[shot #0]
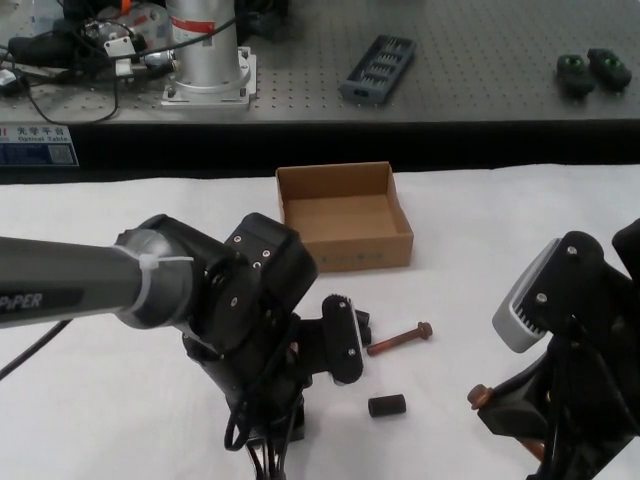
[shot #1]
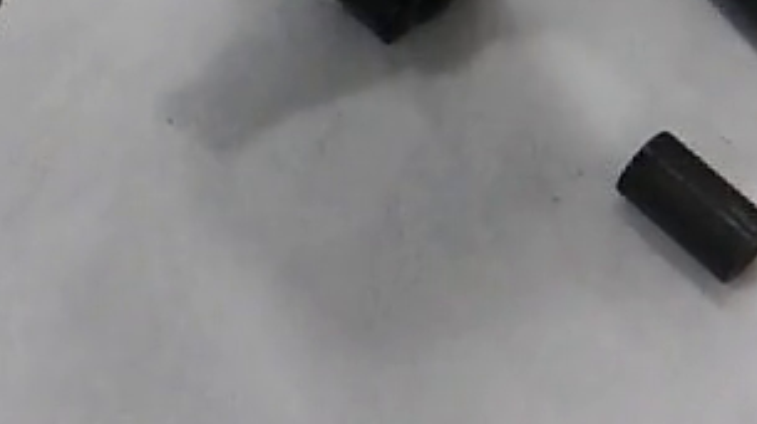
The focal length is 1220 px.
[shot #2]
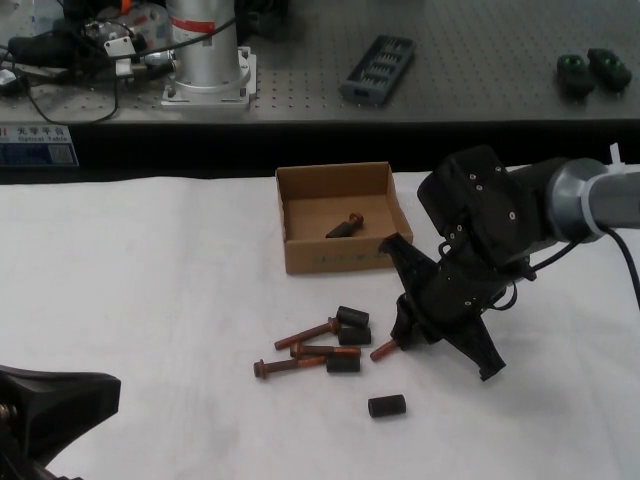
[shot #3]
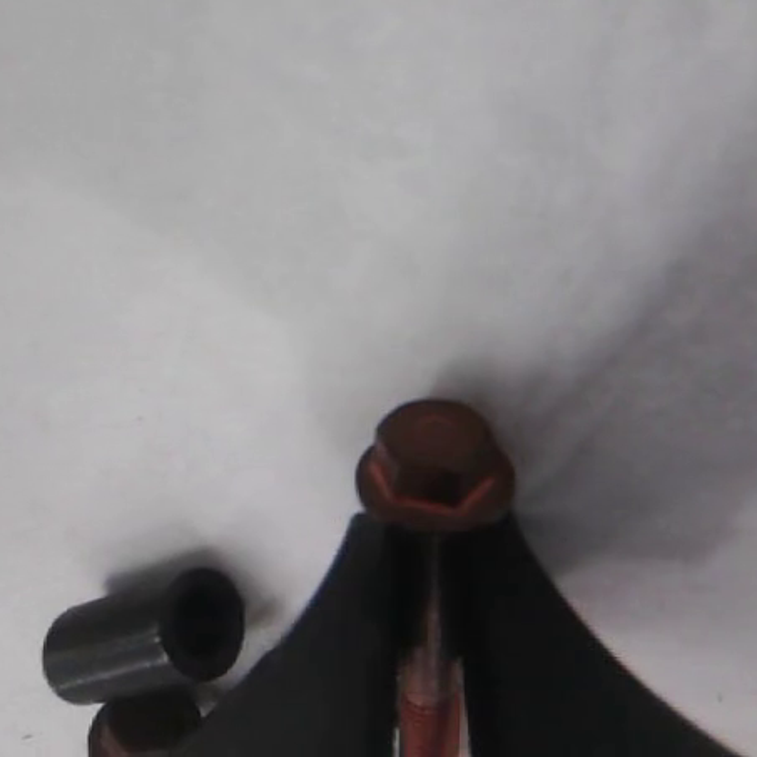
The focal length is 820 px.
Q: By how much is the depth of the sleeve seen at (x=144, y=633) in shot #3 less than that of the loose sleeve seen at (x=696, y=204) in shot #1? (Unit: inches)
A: 5.4 in
